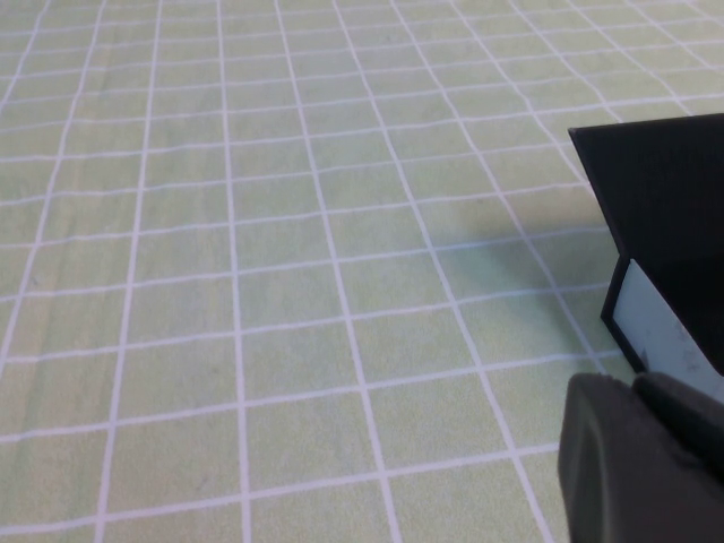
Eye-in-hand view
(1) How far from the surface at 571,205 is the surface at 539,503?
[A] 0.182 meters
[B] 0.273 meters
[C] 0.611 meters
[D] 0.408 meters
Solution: [A] 0.182 meters
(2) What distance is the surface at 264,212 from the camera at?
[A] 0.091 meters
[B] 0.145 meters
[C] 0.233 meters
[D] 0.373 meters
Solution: [D] 0.373 meters
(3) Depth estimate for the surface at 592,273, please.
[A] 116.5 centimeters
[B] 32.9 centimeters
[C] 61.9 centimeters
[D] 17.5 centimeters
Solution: [B] 32.9 centimeters
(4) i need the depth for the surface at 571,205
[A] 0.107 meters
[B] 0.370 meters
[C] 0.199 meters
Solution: [B] 0.370 meters
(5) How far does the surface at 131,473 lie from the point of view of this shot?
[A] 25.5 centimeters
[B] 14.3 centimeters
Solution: [A] 25.5 centimeters
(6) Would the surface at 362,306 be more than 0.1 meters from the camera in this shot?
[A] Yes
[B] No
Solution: [A] Yes
